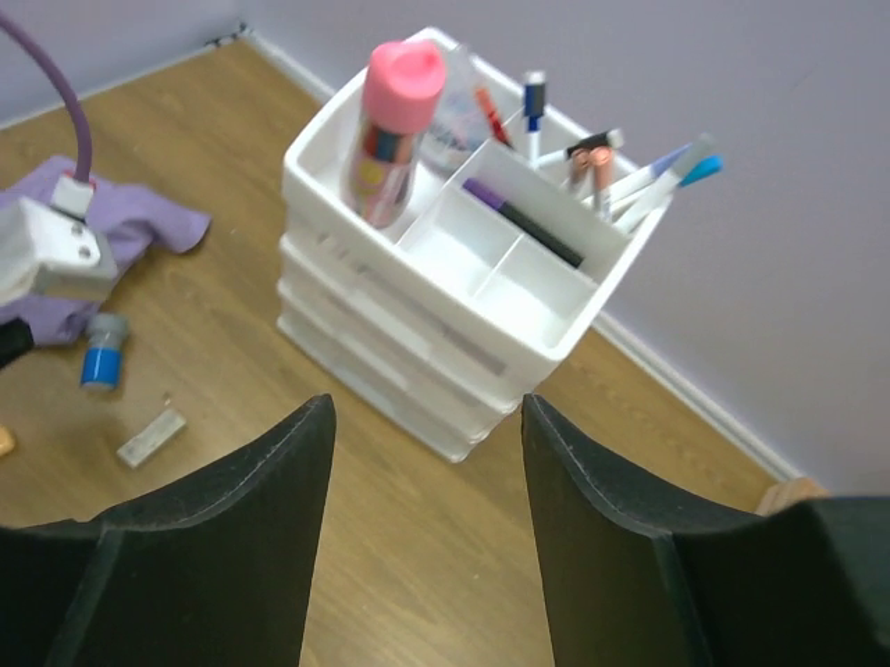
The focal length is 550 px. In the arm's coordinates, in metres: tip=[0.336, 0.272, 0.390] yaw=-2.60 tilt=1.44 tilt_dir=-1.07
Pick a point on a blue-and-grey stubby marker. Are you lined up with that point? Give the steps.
Blue-and-grey stubby marker: at (106, 330)
Going straight down, the gripper lands at: (318, 588)
Gap right in the image ≈ -0.210 m
Gap up in the image ≈ 0.198 m
Image right, in the arm's axes = (cos(yaw), sin(yaw)) = (cos(-2.60), sin(-2.60)) = (-0.857, -0.516)
Image up, in the arm's axes = (-sin(yaw), cos(yaw)) = (0.516, -0.857)
Move = gap right × image right + gap up × image up = -0.210 × (-0.857, -0.516) + 0.198 × (0.516, -0.857) = (0.282, -0.061) m
Target = tip + move = (0.336, 0.272) + (0.282, -0.061) = (0.618, 0.211) m
Distance to move = √(0.282² + (-0.061)²) = 0.289 m
Lined up (within 0.02 m)? 0.289 ≥ 0.02, so no
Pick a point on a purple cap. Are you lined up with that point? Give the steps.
Purple cap: at (480, 191)
Going straight down, the gripper lands at: (318, 588)
Gap right in the image ≈ 0.072 m
Gap up in the image ≈ 0.246 m
Image right, in the arm's axes = (cos(yaw), sin(yaw)) = (cos(-2.60), sin(-2.60)) = (-0.857, -0.516)
Image up, in the arm's axes = (-sin(yaw), cos(yaw)) = (0.516, -0.857)
Move = gap right × image right + gap up × image up = 0.072 × (-0.857, -0.516) + 0.246 × (0.516, -0.857) = (0.065, -0.248) m
Target = tip + move = (0.336, 0.272) + (0.065, -0.248) = (0.401, 0.024) m
Distance to move = √(0.065² + (-0.248)²) = 0.256 m
Lined up (within 0.02 m)? 0.256 ≥ 0.02, so no
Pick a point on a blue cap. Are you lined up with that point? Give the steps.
Blue cap: at (100, 374)
Going straight down, the gripper lands at: (318, 588)
Gap right in the image ≈ -0.204 m
Gap up in the image ≈ 0.158 m
Image right, in the arm's axes = (cos(yaw), sin(yaw)) = (cos(-2.60), sin(-2.60)) = (-0.857, -0.516)
Image up, in the arm's axes = (-sin(yaw), cos(yaw)) = (0.516, -0.857)
Move = gap right × image right + gap up × image up = -0.204 × (-0.857, -0.516) + 0.158 × (0.516, -0.857) = (0.256, -0.030) m
Target = tip + move = (0.336, 0.272) + (0.256, -0.030) = (0.592, 0.242) m
Distance to move = √(0.256² + (-0.030)²) = 0.258 m
Lined up (within 0.02 m)? 0.258 ≥ 0.02, so no
